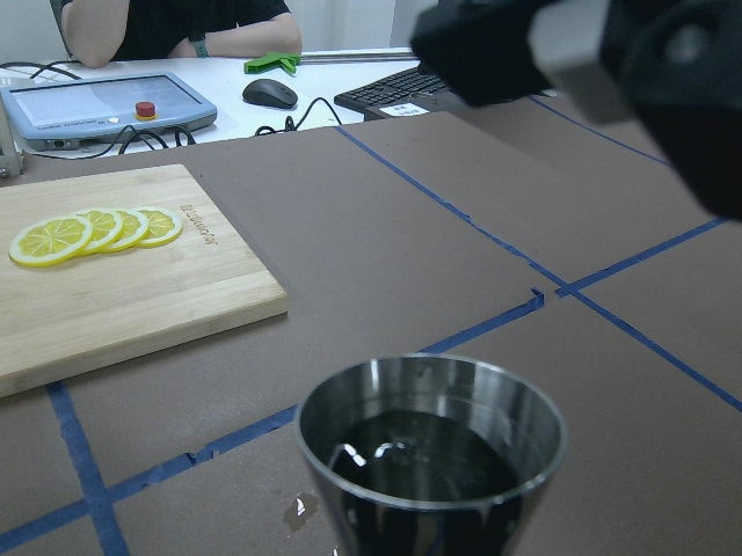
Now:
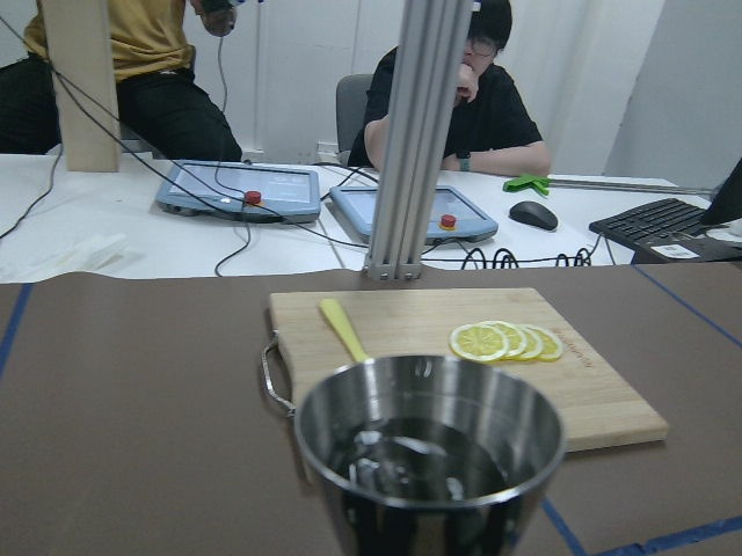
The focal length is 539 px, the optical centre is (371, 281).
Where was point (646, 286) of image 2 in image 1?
[341, 147]
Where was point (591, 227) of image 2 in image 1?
[336, 100]
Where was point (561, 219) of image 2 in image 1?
[303, 95]
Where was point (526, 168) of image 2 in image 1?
[272, 46]
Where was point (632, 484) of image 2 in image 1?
[221, 375]
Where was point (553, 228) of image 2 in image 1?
[291, 106]
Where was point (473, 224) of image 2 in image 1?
[183, 109]
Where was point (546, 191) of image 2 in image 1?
[294, 69]
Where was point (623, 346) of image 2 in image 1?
[284, 215]
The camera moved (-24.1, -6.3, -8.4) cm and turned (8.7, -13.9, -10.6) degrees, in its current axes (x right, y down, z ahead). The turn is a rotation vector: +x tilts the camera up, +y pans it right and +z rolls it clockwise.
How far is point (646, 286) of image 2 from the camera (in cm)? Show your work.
In image 1: (341, 147)
Lens distortion: small
With the camera's turn undone = (341, 147) rotated by (-8.7, 13.9, 10.6) degrees = (489, 238)
Parallax in x = 489 - 646 = -157 px
Pixels from centre = 489 - 371 = 118 px
Depth = (focal length × move right - pixels from centre × move ahead) / parallax = (539 × (-24.1) - 118 × (-8.4)) / (-157) = (-12989.9 - (-991.2)) / (-157) = -11998.7 / (-157) = 76.4 cm
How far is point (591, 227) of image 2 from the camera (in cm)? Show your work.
In image 1: (336, 100)
Lens distortion: small
With the camera's turn undone = (336, 100) rotated by (-8.7, 13.9, 10.6) degrees = (492, 193)
Parallax in x = 492 - 591 = -99 px
Pixels from centre = 492 - 371 = 121 px
Depth = (focal length × move right - pixels from centre × move ahead) / parallax = (539 × (-24.1) - 121 × (-8.4)) / (-99) = (-12989.9 - (-1016.4)) / (-99) = -11973.5 / (-99) = 120.9 cm
